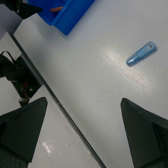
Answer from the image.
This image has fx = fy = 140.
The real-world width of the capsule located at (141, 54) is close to 2.6cm.
